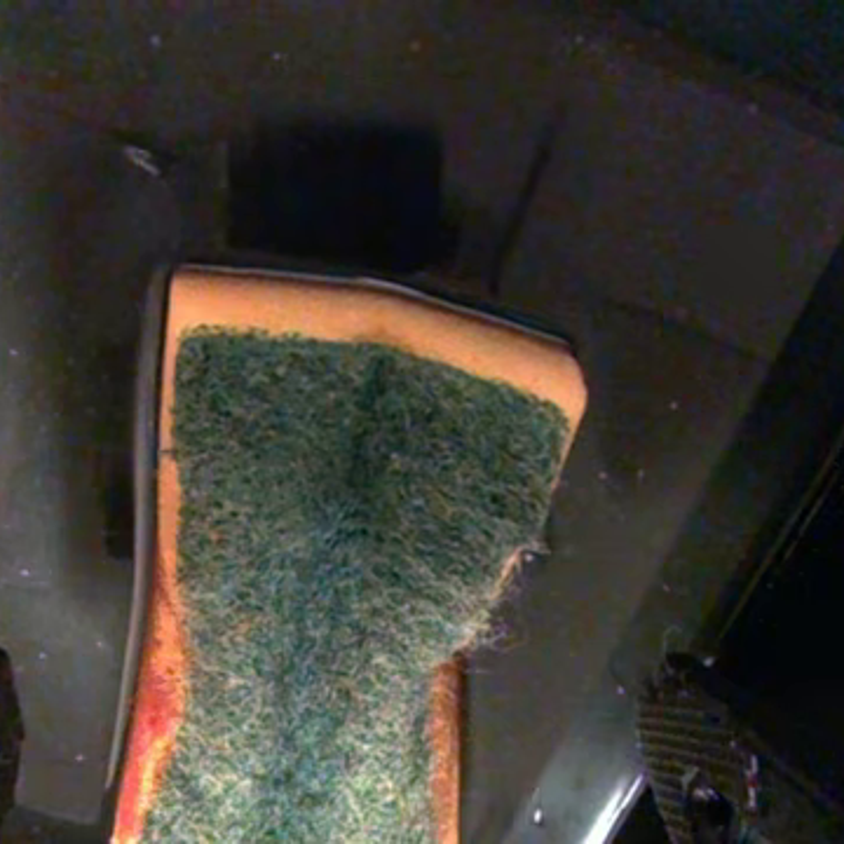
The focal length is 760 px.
Question: distance gripper fingertips→the sponge at 369,411 (m)?
Answer: 0.036

